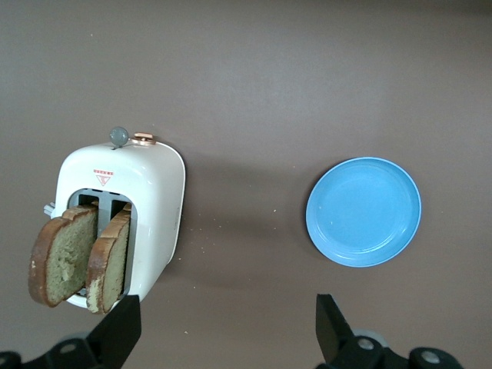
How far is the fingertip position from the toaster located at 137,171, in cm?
24.6 centimeters
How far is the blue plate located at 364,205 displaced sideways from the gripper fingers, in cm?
right: 21.6 centimeters
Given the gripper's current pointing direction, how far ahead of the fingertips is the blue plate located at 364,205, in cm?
36.5 centimeters
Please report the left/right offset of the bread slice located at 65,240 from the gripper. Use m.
left: 0.194 meters
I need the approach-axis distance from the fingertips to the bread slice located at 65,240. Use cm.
16.5 centimeters
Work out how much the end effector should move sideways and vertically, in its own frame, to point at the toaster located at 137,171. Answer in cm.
left: 12.5 centimeters, up: 6.5 centimeters
